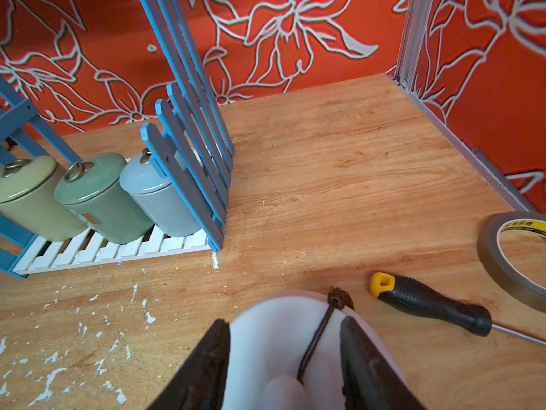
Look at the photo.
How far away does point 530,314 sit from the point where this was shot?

202 mm.

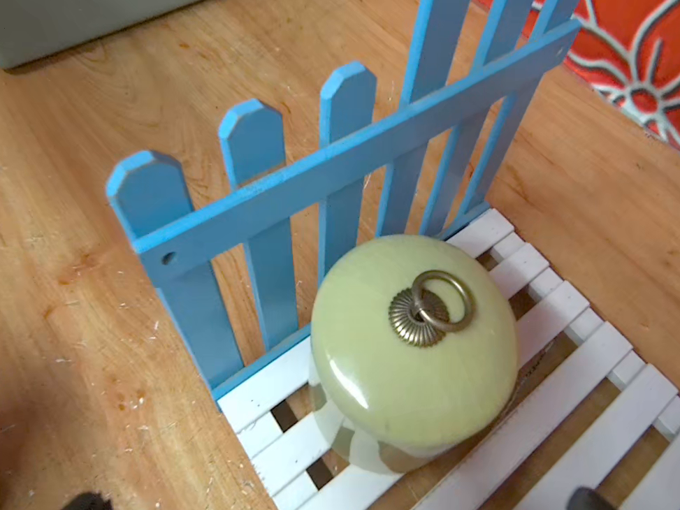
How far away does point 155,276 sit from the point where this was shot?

152 mm.

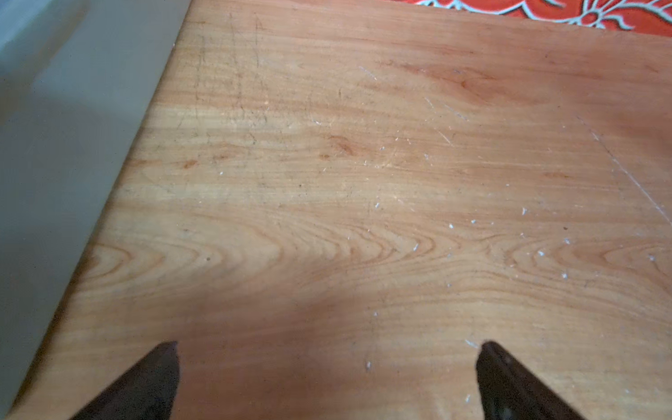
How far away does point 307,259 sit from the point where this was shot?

186 mm.

